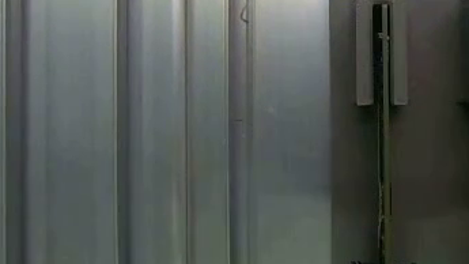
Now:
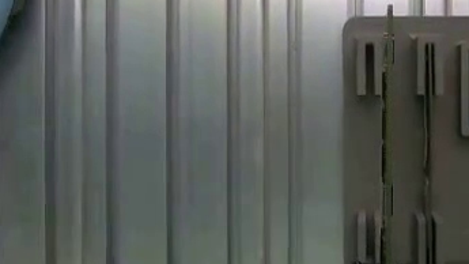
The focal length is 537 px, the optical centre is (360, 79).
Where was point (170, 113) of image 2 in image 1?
[13, 136]
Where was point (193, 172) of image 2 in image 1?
[55, 244]
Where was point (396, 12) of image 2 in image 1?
out of view
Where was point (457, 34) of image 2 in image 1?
out of view
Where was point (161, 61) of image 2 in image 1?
out of view
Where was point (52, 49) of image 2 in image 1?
out of view
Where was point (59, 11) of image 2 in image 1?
out of view
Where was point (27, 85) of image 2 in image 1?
out of view
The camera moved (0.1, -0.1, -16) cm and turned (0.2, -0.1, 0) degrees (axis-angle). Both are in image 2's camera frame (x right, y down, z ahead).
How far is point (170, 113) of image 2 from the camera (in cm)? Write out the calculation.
Same point in image 1: (13, 136)
Lens distortion: too large to triangulate
Estimated depth ≈ 34.7 cm
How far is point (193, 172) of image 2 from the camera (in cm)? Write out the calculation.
Same point in image 1: (55, 244)
Lens distortion: small
Corrected for the turn = (55, 244) rotated by (-0.2, 0.1, 0) degrees = (56, 246)
Disparity in x = 56 - 193 = -137 px
Pixels from centre = 56 - 360 = -304 px
Depth = (focal length × move right - pixels from centre × move ahead) / disparity = (537 × 0.1 - (-304) × (-16)) / (-137) = (53.7 - 4864) / (-137) = -4810.3 / (-137) = 35.1 cm
